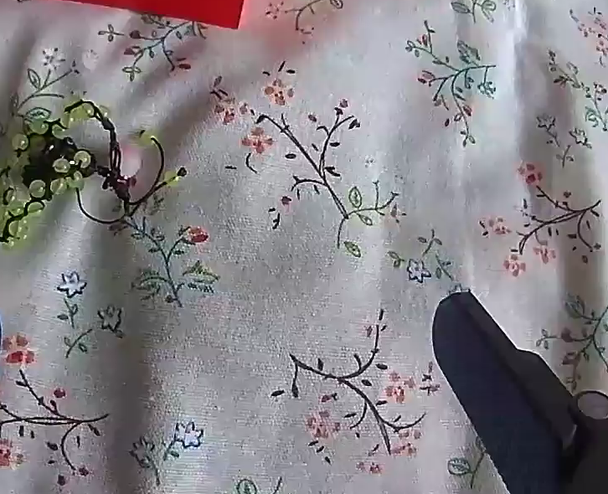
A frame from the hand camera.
Q1. What distance separates the surface at (137, 385) from the camera?
A1. 0.155 m.

Q2. Give the depth of the floral bedspread at (405, 172) relative to the camera.
A2. 0.198 m.

Q3. The surface at (556, 237) is less than 0.49 m from camera, true? Answer yes or no.
A3. Yes.

